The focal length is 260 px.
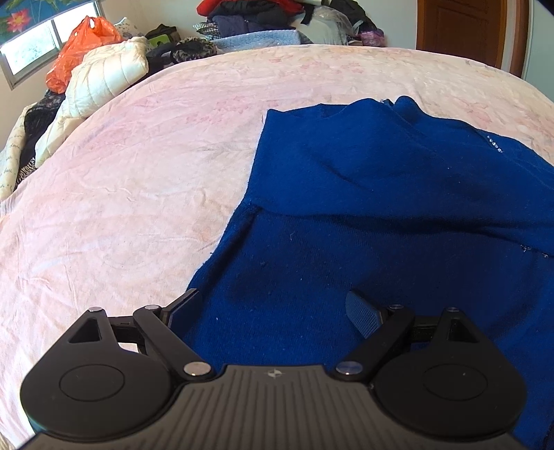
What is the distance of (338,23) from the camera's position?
4.323ft

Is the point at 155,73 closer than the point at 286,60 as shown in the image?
No

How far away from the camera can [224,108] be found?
1.138 ft

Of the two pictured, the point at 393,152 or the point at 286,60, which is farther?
the point at 286,60

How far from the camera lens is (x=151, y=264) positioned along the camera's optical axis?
20.0 centimetres

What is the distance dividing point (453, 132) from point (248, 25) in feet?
5.039

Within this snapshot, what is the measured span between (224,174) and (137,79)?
1.912 feet

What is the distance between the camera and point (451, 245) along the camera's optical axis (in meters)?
0.161

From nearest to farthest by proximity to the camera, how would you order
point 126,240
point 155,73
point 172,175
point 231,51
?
point 126,240 < point 172,175 < point 155,73 < point 231,51

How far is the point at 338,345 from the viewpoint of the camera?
13.8 cm

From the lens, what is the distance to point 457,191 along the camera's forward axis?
0.584 ft

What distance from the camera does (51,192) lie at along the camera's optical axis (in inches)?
12.08

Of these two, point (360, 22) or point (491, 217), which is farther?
point (360, 22)

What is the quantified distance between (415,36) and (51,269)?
2583 millimetres

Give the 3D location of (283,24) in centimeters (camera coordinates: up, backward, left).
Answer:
(130.9, -128.0, -6.6)

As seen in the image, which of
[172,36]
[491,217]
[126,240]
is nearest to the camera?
[491,217]

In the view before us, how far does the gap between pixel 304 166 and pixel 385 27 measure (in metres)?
2.270

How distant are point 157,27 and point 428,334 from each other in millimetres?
3021

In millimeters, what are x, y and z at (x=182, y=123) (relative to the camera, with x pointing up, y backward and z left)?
(155, -341, 131)

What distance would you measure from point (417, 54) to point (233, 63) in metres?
0.454

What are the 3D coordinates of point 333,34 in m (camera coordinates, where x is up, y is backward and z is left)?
(1.327, -1.361, -0.416)

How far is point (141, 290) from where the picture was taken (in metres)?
0.186

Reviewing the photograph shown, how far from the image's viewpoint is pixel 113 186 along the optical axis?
0.277 m
